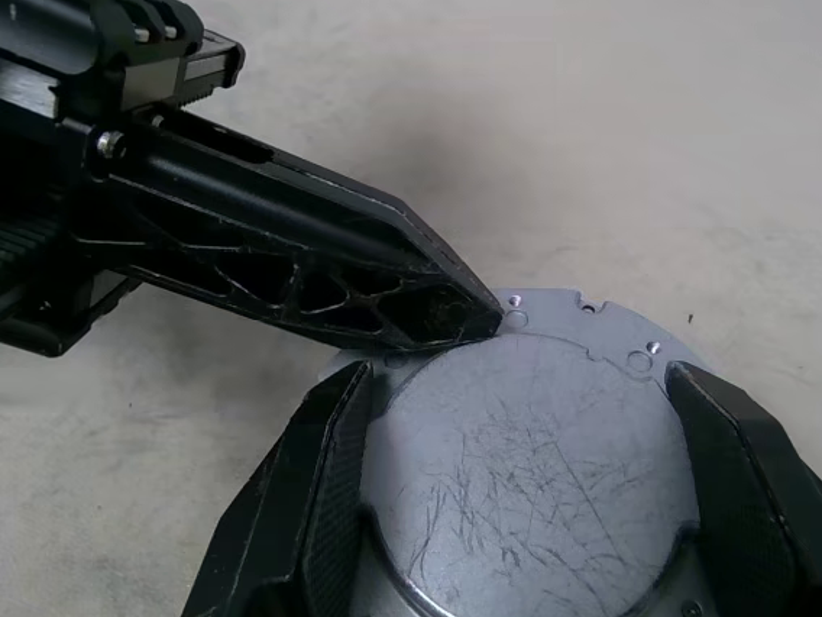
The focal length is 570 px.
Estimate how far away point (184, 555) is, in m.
0.104
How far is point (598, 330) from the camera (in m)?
0.113
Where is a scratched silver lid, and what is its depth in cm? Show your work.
Location: (528, 488)
Endpoints: (365, 467), (689, 467)
Span in the image = 689 - 365 = 324 px
Actual span ≈ 5.3 cm
Distance from the camera = focal length × actual span / span in the image = 570 × 5.3 / 324 = 9.3 cm
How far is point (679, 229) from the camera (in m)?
0.154
